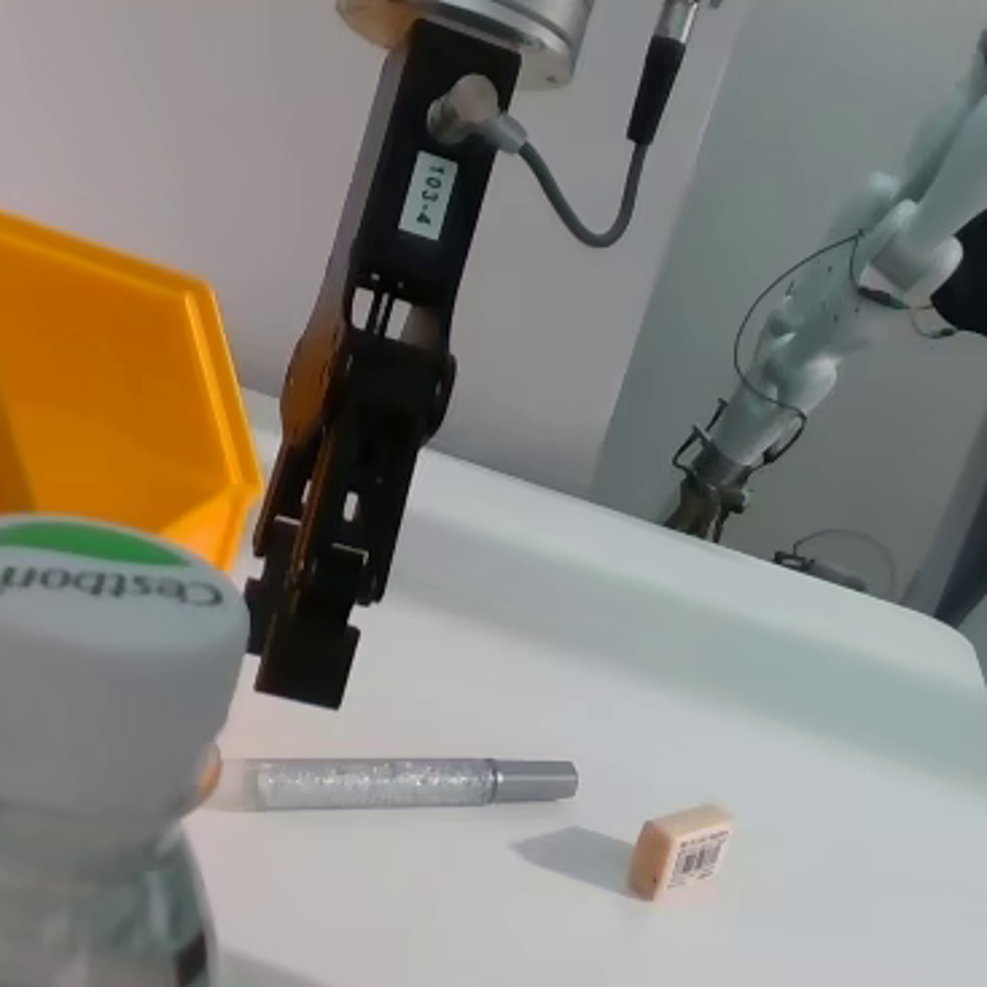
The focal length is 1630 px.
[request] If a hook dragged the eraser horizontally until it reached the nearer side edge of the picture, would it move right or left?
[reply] right
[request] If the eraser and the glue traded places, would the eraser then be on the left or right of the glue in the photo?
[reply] left
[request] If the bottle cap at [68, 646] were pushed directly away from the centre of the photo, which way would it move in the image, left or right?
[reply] left
